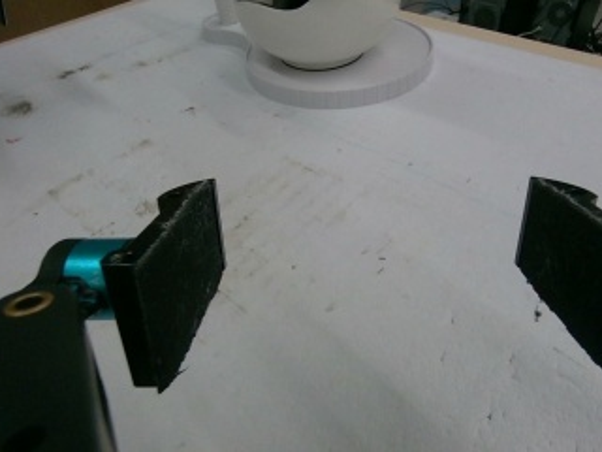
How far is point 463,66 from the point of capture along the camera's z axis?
340 mm

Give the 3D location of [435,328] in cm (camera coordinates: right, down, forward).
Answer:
(6.0, 4.5, 17.7)

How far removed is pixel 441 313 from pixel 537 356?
42 millimetres

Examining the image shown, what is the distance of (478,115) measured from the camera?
0.939ft

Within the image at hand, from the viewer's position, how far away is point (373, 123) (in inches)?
11.64

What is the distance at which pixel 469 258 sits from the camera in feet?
0.66

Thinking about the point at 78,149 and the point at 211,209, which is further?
the point at 78,149

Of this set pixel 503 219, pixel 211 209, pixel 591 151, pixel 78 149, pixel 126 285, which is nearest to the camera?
pixel 126 285

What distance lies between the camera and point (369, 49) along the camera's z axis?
0.35 meters

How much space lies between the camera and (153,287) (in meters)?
0.07

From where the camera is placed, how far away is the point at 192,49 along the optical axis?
1.404ft

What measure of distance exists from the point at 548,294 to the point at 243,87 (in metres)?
0.32

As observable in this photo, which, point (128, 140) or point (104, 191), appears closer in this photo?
point (104, 191)

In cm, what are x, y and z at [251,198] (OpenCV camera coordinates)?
(-3.0, -1.7, 25.4)

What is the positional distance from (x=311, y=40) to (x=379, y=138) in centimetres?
8.9

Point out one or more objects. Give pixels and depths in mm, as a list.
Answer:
- bowl (316, 29): 289 mm

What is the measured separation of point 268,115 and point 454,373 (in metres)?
0.23

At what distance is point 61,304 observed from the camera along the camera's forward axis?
67mm
